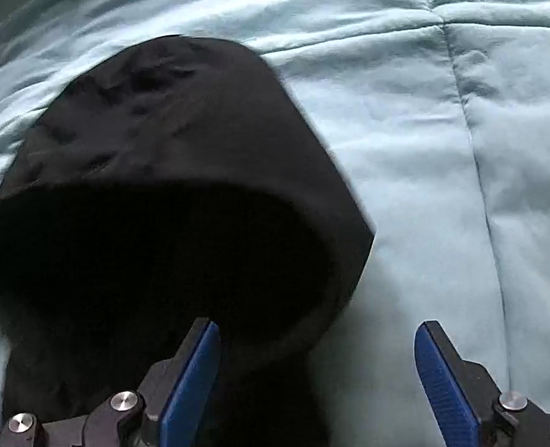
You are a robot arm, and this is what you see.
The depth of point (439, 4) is 0.220 metres.
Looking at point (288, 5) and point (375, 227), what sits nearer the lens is point (375, 227).
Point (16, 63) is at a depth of 0.383 metres.
